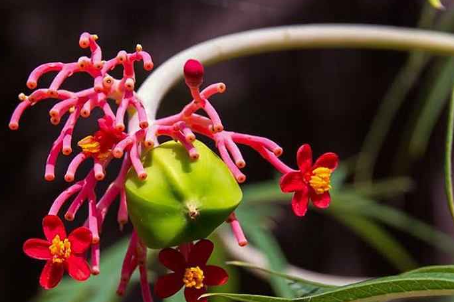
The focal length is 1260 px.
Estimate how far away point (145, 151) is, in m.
0.31
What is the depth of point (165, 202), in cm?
29.7
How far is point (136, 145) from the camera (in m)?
0.30
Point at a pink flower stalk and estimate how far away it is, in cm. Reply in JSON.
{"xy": [132, 147], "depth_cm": 30.2}
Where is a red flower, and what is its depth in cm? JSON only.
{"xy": [190, 273], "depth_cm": 31.3}
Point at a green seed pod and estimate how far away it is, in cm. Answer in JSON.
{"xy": [179, 195], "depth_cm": 29.6}
